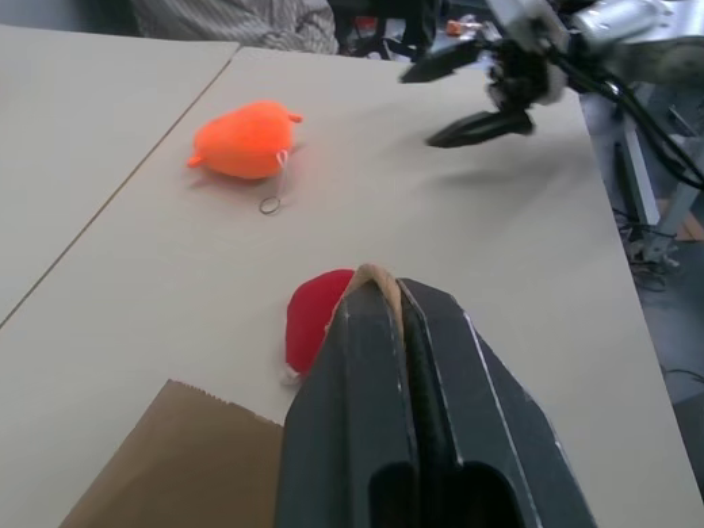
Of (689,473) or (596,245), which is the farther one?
(596,245)

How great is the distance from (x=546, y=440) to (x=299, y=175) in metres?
0.43

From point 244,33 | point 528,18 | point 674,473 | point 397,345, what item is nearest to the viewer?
point 397,345

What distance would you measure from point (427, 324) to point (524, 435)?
2.0 cm

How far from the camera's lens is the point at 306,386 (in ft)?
0.23

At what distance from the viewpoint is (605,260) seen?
1.320 ft

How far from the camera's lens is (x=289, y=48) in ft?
3.31

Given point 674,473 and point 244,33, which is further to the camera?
point 244,33

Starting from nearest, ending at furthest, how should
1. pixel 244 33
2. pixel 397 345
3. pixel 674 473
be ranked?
pixel 397 345 → pixel 674 473 → pixel 244 33

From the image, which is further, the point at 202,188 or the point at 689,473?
the point at 202,188

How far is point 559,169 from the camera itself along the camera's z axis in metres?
0.49

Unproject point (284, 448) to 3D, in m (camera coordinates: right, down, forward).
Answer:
(-0.008, 0.022, 0.062)

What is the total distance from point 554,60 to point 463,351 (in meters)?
0.41

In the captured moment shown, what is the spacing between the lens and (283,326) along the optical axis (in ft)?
1.12

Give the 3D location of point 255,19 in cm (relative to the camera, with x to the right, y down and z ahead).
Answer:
(-17.8, -44.9, 96.3)

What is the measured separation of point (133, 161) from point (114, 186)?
1.59 inches

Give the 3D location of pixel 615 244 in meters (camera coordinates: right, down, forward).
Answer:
(0.201, -0.015, 0.416)

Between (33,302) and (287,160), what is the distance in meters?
0.24

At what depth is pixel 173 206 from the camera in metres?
0.44

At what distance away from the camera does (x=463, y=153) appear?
50.0cm

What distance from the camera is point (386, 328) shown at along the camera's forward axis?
7.3 centimetres

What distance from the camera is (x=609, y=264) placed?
1.309 ft
